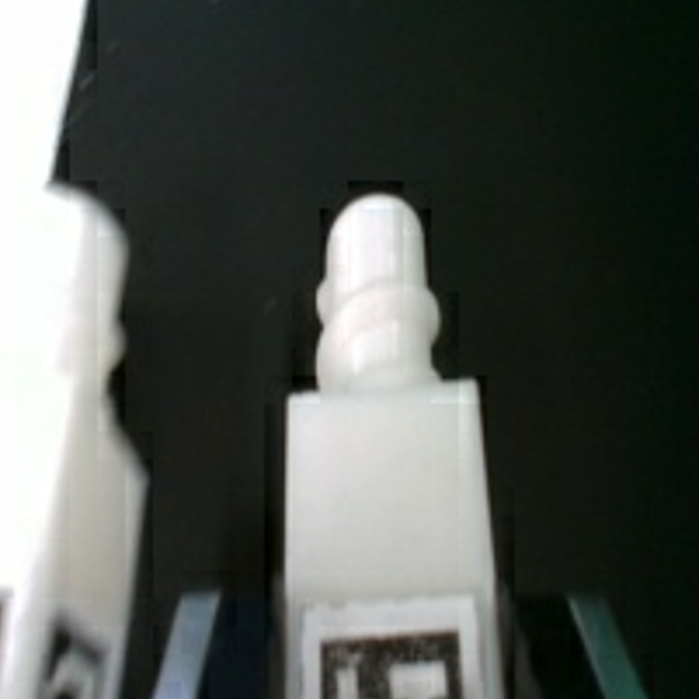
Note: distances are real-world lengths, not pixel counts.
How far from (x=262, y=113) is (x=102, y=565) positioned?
7.6 centimetres

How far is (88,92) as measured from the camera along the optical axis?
0.146 meters

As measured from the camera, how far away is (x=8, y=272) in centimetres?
10.2

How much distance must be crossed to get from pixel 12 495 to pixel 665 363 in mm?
128

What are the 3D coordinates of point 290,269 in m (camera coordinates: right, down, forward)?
(-0.014, -0.011, 0.131)

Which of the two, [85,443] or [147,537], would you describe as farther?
[147,537]

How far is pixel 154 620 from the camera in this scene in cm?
10.9

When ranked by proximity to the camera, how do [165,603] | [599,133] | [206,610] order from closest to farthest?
1. [206,610]
2. [165,603]
3. [599,133]

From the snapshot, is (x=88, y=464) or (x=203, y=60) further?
(x=203, y=60)

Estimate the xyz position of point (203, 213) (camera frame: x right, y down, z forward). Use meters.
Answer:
(-0.036, -0.019, 0.135)

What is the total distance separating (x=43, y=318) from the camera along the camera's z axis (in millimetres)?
98

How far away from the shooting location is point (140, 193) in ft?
0.450

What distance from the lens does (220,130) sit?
0.466 feet

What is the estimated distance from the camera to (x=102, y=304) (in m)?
0.103

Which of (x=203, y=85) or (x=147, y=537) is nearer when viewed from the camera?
(x=147, y=537)

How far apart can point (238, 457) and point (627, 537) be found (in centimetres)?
8.2

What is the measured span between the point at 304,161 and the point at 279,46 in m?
0.023

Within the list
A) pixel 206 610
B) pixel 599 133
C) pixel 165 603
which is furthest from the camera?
pixel 599 133

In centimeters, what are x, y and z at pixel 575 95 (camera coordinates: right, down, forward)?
(5.9, -3.7, 14.3)

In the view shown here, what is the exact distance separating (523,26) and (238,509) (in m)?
0.104

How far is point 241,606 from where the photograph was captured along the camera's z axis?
81 mm

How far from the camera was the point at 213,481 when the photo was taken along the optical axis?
117 mm

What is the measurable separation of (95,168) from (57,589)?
7.5 cm
